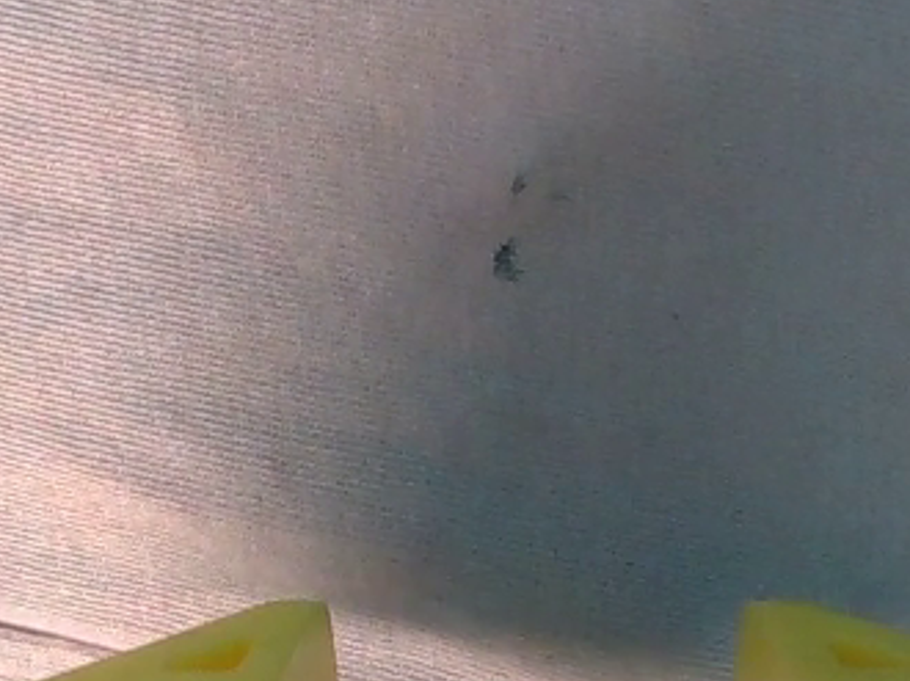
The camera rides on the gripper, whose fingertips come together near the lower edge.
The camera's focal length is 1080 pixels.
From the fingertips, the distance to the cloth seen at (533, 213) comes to 4.2 centimeters.
